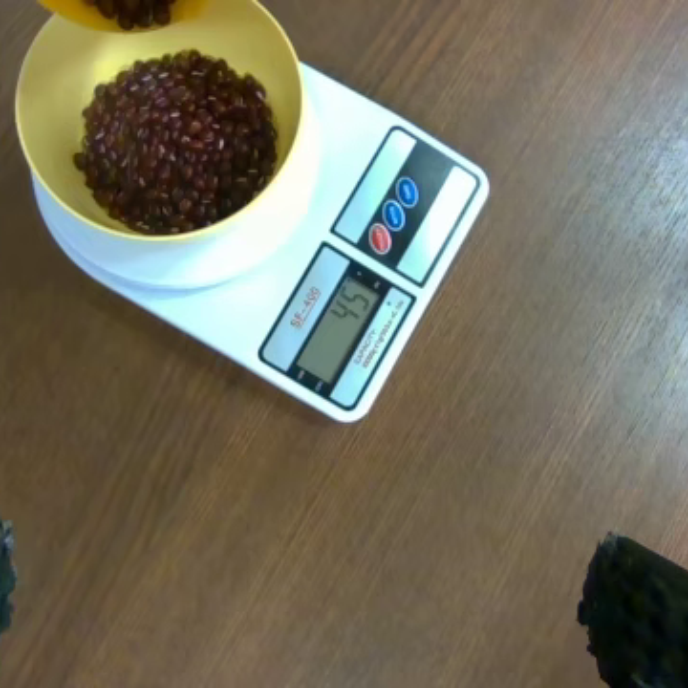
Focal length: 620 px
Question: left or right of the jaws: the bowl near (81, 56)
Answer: left

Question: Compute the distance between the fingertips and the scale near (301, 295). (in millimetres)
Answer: 223 mm

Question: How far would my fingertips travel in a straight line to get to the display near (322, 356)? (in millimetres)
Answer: 217 mm

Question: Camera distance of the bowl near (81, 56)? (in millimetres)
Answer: 280 mm

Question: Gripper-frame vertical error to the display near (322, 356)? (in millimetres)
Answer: 69 mm down

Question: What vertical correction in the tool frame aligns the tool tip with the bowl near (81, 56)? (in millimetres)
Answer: 67 mm up

